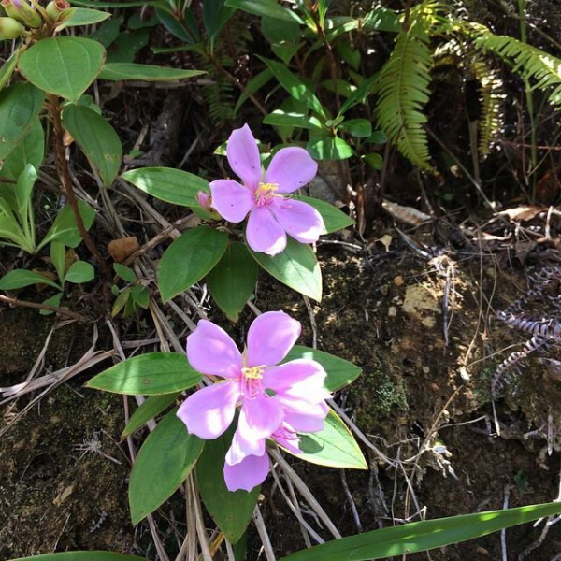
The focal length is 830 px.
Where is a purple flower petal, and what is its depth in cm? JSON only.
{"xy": [244, 157], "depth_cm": 50.8}
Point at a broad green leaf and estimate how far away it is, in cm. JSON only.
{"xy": [218, 492], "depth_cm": 47.5}
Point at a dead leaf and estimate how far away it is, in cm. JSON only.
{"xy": [522, 212], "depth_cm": 65.3}
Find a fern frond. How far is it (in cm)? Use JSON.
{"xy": [406, 96], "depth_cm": 63.6}
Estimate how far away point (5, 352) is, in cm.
58.0
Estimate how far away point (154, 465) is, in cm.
46.6
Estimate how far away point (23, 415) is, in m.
0.557
